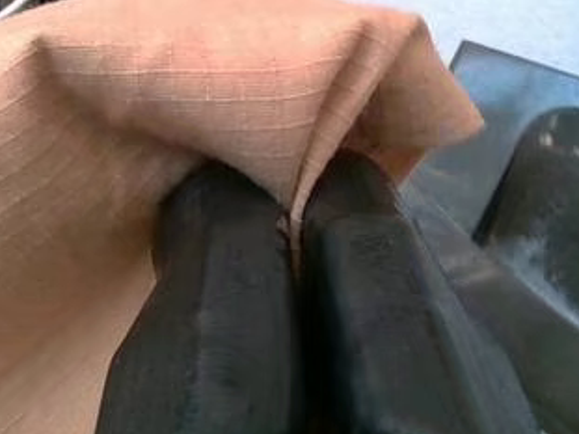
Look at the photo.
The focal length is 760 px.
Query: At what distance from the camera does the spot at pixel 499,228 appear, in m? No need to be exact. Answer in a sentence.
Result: From where the picture was taken, the spot at pixel 499,228 is about 0.45 m away.
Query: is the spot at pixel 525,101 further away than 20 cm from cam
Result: Yep.
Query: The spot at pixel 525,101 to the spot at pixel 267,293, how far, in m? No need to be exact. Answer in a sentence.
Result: From the spot at pixel 525,101 to the spot at pixel 267,293 it is 0.43 m.
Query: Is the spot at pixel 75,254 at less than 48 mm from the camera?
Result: Nope.
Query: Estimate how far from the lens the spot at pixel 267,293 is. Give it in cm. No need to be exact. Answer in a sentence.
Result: The camera is separated from the spot at pixel 267,293 by 6 cm.
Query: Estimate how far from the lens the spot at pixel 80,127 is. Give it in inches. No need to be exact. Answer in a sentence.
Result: From the viewpoint of this photo, the spot at pixel 80,127 is 3 in away.
